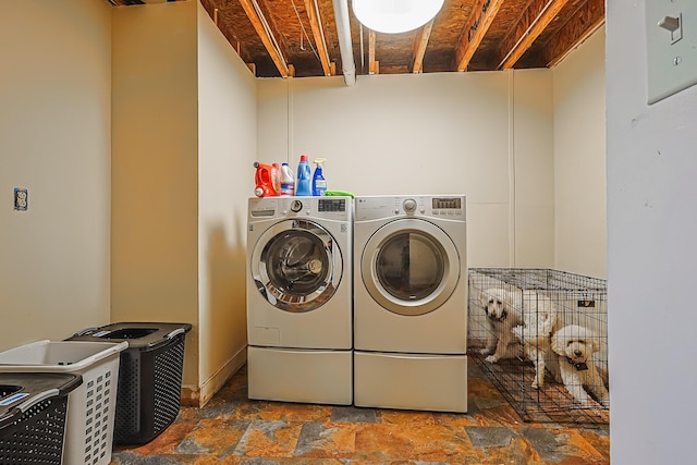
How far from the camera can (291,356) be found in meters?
2.23

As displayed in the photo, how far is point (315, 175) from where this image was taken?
8.14 ft

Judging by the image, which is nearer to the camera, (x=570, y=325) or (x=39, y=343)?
(x=39, y=343)

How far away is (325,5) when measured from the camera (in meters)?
2.62

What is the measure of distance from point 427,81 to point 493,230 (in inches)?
52.1

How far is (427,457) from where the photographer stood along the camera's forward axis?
5.51 ft

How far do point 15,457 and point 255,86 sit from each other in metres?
2.86

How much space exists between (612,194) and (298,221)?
1.85m

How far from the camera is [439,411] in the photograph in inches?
83.0

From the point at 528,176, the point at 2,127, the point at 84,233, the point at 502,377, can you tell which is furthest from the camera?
the point at 528,176

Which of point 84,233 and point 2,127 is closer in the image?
point 2,127

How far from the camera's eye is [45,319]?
1.75 meters

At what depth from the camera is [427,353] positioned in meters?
2.14

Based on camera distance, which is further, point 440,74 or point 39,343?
point 440,74

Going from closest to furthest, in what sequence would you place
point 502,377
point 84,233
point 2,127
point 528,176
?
point 2,127, point 84,233, point 502,377, point 528,176

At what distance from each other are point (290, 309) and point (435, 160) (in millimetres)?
1744

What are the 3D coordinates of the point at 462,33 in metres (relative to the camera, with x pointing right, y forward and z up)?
(0.86, 3.00, 1.51)

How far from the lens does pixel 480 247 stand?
3.20m

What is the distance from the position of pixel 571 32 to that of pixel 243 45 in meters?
2.44

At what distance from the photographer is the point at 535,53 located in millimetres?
3305

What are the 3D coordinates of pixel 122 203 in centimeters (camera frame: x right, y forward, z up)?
(-125, 219, 16)

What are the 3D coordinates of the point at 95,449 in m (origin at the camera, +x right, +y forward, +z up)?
(-0.97, 1.51, -0.83)

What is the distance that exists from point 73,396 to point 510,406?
204 cm
